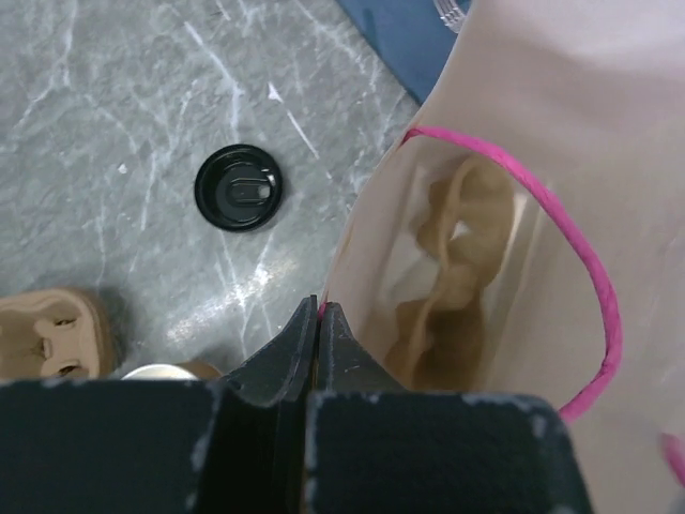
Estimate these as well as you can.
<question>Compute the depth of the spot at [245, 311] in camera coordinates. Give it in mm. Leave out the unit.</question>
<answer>426</answer>
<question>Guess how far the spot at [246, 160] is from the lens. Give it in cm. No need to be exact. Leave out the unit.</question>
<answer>42</answer>
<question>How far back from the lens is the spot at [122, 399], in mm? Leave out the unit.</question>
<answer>33</answer>
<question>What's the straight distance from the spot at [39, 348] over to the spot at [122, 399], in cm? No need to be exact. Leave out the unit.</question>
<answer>46</answer>
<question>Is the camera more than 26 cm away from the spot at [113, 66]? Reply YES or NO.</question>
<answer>YES.</answer>
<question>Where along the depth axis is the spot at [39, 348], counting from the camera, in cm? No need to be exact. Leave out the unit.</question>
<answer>40</answer>
